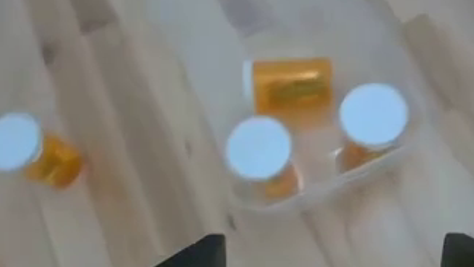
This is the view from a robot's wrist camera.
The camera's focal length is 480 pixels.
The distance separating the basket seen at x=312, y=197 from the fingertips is 26.9 cm.
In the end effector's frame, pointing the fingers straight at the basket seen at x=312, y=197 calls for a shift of 0.6 cm right and 9.8 cm down.
